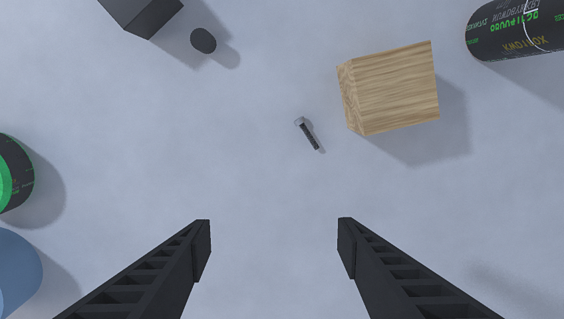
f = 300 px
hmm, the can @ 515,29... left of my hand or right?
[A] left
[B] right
[B]
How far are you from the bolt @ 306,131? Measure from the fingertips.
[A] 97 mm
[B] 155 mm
[B]
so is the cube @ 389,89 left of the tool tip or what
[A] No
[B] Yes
[A]
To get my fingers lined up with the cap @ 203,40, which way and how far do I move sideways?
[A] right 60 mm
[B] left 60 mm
[B]
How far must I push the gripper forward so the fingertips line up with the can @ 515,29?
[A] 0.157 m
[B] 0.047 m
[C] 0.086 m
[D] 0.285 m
[C]
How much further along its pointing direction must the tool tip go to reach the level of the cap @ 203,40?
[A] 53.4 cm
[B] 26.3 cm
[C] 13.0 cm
[C]
